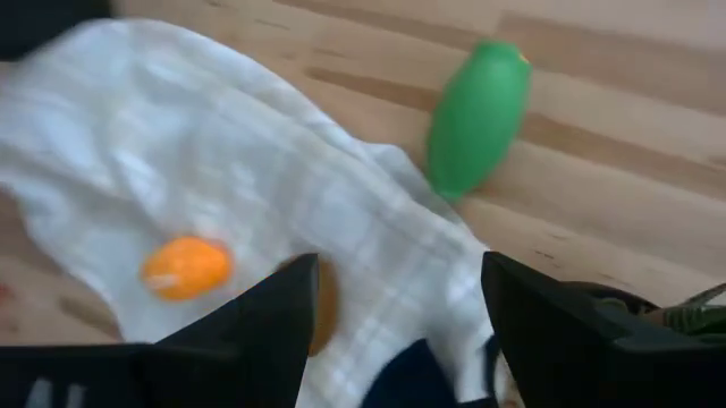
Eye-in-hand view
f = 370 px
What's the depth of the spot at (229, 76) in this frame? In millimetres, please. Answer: 248 millimetres.
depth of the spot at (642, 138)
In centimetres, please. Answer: 21.8 centimetres or so.
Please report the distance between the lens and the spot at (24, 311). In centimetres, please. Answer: Somewhere near 35.2 centimetres.
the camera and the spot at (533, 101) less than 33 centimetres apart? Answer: Yes.
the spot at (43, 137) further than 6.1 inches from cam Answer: Yes.
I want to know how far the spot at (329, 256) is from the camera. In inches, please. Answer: 9.8 inches, roughly.
